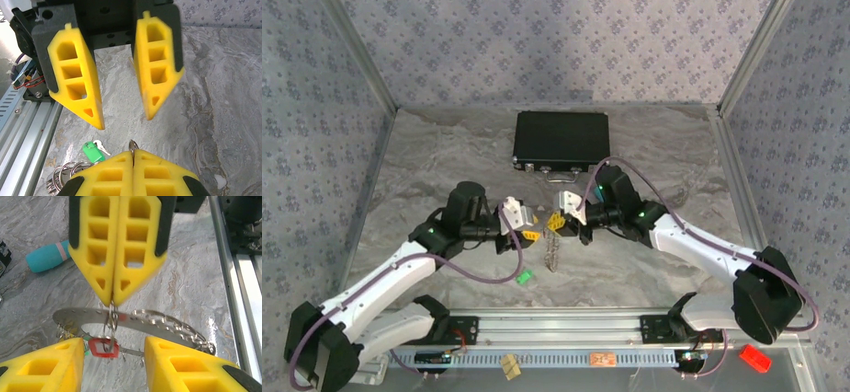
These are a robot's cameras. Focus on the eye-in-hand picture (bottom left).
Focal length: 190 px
Operator: What is the depth gap between the gripper fingertips and the small red-headed key at (x=103, y=348), along the approach direction only? (in inches)
Robot: ~1.0 inches.
Operator: In the tool frame, what's the up-or-down component of the offset to the small red-headed key at (x=103, y=348) from the tool axis? (in inches)
Robot: Down 1.1 inches.
